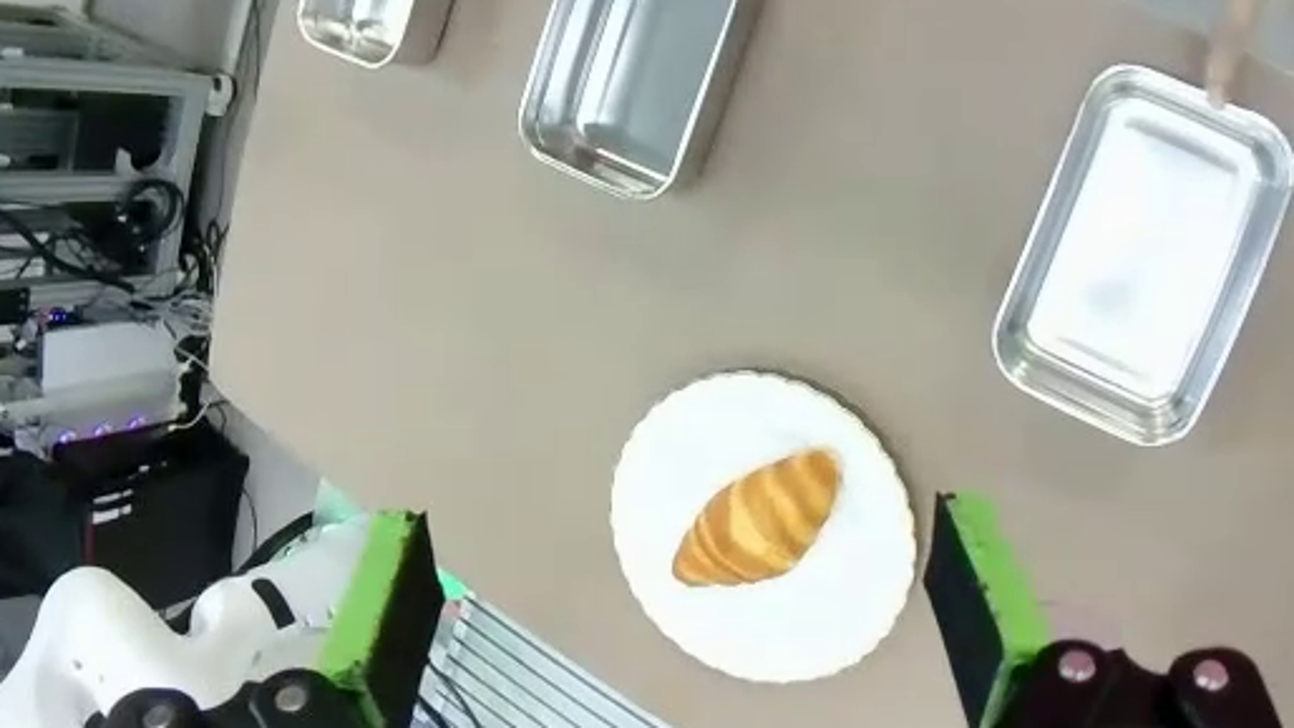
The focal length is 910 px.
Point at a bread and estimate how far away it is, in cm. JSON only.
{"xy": [761, 522], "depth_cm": 55.7}
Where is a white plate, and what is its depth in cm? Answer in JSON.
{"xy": [804, 623], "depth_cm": 58.5}
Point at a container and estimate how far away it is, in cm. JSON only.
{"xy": [643, 41], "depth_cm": 61.6}
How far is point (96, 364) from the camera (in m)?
2.10
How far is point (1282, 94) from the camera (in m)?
0.42
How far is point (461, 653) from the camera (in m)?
0.94
